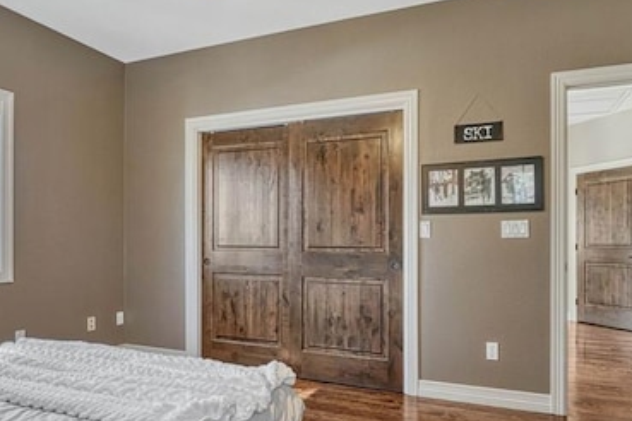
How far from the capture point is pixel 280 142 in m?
3.94

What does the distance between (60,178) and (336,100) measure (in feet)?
7.42

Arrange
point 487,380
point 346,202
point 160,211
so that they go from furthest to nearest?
point 160,211 → point 346,202 → point 487,380

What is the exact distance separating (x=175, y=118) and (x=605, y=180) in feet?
17.4

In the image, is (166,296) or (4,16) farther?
(166,296)

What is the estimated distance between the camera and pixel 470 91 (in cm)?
334

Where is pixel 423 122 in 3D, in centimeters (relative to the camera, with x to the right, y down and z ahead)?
(75, -60, 345)

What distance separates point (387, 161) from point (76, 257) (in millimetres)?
2640

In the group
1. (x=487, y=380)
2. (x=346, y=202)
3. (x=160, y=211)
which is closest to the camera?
(x=487, y=380)

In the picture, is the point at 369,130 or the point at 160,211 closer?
the point at 369,130

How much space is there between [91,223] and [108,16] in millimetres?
1632

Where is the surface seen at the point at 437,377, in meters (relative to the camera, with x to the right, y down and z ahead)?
(0.84, 1.16, 3.24)

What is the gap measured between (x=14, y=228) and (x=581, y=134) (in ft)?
21.8

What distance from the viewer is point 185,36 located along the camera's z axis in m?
4.04

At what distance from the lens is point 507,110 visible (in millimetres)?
3226

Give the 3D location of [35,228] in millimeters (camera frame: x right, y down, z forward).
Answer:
(-2114, 148, 3636)

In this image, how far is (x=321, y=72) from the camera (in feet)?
12.4

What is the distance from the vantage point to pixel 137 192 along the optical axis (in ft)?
14.6

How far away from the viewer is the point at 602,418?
280 cm

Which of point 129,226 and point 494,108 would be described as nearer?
point 494,108

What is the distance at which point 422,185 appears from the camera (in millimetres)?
3408

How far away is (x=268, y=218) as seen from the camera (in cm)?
395

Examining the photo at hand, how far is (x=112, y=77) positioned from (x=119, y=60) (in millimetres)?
190
